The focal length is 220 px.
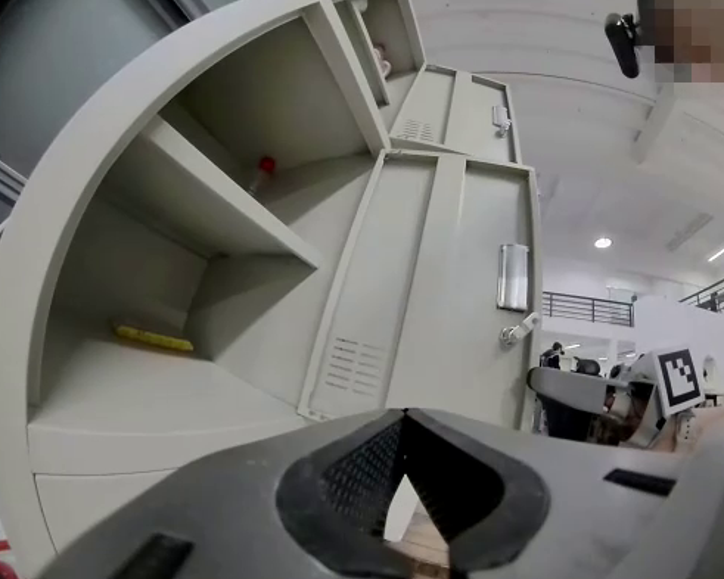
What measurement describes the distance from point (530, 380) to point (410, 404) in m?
0.140

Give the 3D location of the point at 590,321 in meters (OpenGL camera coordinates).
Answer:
(5.916, -0.858, -3.948)

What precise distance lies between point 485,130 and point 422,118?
143 millimetres

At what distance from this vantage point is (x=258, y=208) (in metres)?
0.238

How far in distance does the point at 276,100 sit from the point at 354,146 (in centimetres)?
16.4

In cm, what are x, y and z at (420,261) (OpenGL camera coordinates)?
(8.1, 4.0, -30.0)

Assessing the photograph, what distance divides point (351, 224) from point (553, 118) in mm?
2030

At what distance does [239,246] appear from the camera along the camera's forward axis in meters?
0.370

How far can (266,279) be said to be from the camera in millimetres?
381

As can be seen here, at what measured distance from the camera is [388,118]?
424 millimetres

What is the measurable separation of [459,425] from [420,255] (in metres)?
0.250

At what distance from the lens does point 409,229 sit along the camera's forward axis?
32.1 cm

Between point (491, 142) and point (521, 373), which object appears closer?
point (521, 373)

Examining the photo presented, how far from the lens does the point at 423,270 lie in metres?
0.296

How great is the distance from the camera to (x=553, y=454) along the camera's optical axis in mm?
44

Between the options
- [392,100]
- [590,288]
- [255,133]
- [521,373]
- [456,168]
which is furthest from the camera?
[590,288]

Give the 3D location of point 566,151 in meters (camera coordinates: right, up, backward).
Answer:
(1.691, 1.234, -1.227)

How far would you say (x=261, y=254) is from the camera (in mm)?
397

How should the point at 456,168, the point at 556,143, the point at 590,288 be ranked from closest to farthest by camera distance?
the point at 456,168, the point at 556,143, the point at 590,288

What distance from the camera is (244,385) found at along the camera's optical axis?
1.046 ft

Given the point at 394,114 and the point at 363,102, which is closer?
the point at 363,102

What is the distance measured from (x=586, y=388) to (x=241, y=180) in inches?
27.62

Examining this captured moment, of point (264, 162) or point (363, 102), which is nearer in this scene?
point (363, 102)
